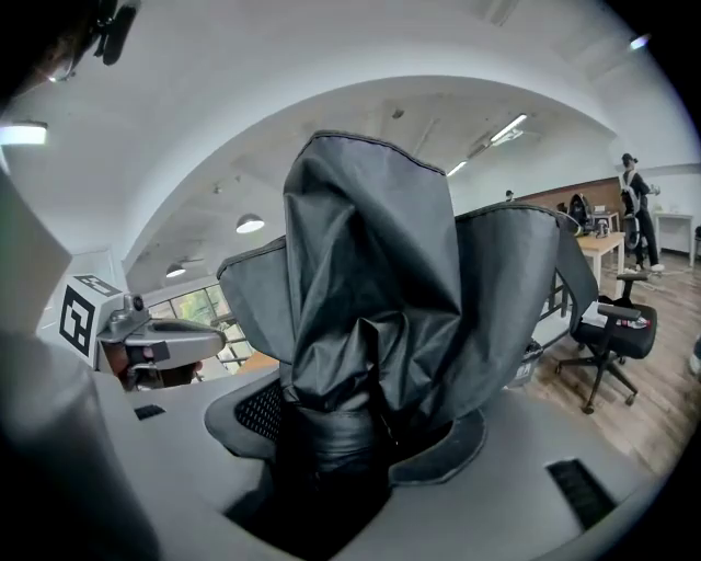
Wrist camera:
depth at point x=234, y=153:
0.908 m
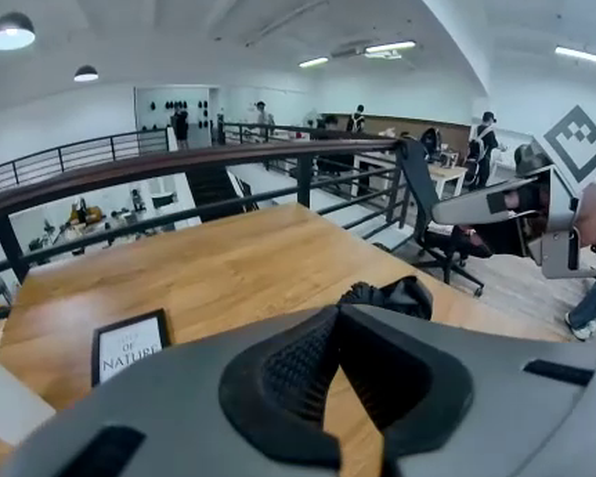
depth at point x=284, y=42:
4.152 m
